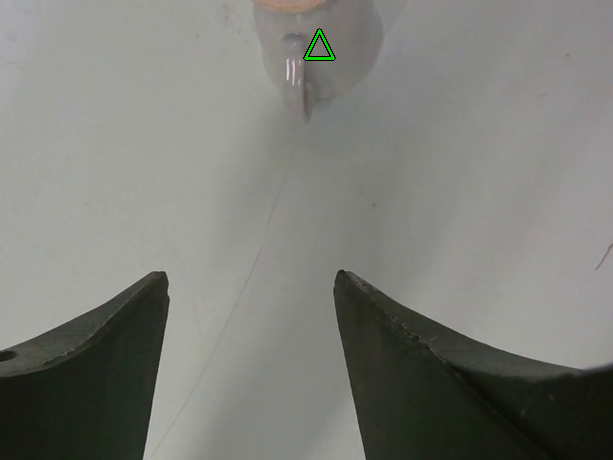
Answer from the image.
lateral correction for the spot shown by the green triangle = 3.9cm right.
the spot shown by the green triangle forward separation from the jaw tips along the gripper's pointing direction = 15.4cm.
